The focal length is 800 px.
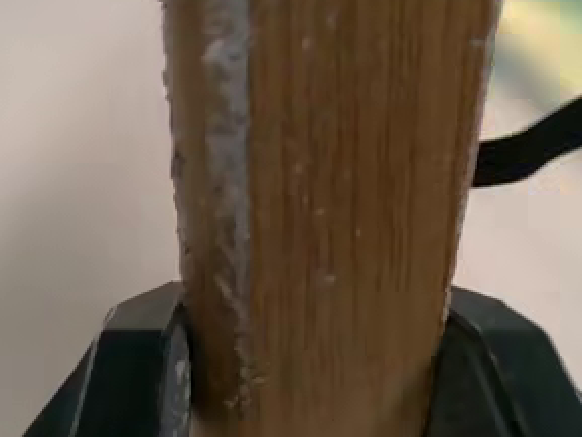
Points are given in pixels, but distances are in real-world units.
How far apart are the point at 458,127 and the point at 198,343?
34mm

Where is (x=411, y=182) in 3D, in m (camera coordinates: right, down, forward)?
(0.011, -0.003, 0.073)

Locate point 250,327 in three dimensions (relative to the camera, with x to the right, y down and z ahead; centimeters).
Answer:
(-0.4, 1.1, 7.9)

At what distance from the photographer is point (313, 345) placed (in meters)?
0.08

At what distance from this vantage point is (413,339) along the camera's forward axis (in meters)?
0.08

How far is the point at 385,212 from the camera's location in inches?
2.90

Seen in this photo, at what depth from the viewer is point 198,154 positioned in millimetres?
72

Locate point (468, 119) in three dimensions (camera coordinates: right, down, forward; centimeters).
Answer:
(1.5, -0.9, 7.2)

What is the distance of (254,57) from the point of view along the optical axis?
69 millimetres

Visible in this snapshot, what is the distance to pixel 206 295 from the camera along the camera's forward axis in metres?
0.08

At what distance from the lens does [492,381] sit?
7.3 cm

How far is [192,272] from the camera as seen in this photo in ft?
0.26

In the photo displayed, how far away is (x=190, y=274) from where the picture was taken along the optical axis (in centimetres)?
7.9
